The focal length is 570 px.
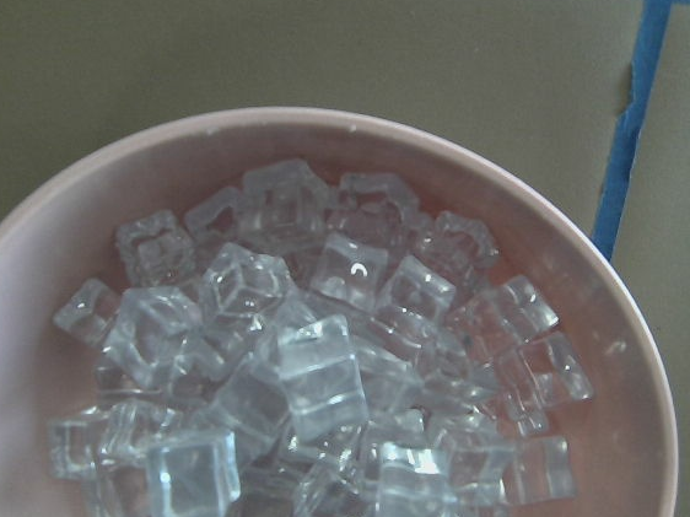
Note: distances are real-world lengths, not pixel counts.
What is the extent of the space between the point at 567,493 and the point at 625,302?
0.085 metres

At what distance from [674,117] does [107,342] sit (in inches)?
8.74

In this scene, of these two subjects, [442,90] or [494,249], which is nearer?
[494,249]

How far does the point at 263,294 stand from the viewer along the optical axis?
182 millimetres

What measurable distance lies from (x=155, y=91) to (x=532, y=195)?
6.22 inches

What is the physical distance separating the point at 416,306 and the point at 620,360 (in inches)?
2.42

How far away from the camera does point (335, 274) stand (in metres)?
0.181

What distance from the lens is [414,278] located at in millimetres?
183

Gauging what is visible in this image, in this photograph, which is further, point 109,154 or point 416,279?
point 416,279

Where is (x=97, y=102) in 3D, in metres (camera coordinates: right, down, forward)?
(-0.097, -0.061, 0.225)

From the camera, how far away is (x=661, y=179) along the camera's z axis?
8.74 inches

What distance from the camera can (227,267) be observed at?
7.23 inches

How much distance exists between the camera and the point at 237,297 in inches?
7.19

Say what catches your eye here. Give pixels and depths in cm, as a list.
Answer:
- ice [308,378]: 17.7 cm

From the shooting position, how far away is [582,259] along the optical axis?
134 millimetres

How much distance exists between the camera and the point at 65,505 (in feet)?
0.647

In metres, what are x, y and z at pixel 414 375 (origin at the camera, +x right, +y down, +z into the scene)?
(0.023, 0.038, 0.186)

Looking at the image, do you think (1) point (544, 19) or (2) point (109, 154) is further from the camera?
(1) point (544, 19)
